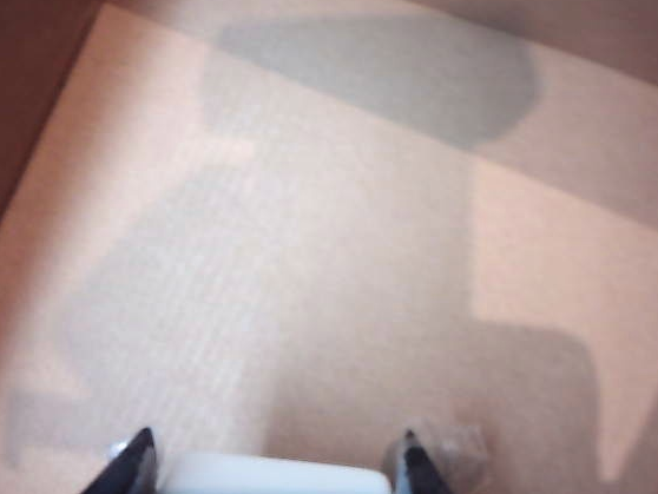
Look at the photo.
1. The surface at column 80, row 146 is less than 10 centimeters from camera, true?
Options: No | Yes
No
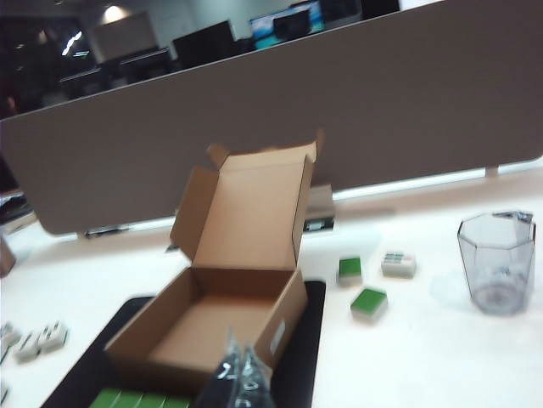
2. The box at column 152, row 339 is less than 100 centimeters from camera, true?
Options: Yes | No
Yes
